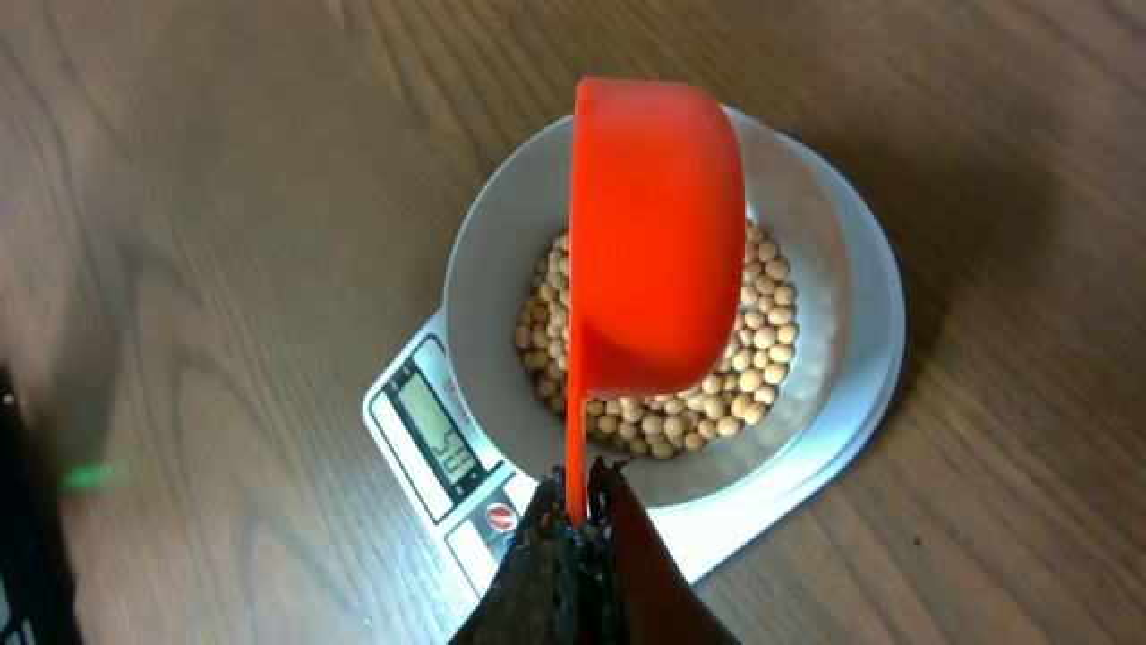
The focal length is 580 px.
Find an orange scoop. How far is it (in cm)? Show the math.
Pixel: (658, 172)
Edge pixels: (570, 301), (737, 304)
Size in the image = √((737 - 570)² + (304 - 301)²) = 167 px
Physical size ≈ 3.0 cm
Depth = focal length · physical size / size in the image = 580 · 3.0 / 167 = 10.4 cm
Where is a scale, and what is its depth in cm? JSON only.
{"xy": [468, 490], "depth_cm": 24.9}
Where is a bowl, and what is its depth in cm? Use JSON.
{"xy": [514, 223], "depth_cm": 19.1}
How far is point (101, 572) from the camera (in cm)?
36.6
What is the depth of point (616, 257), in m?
0.099
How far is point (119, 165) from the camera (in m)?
0.411
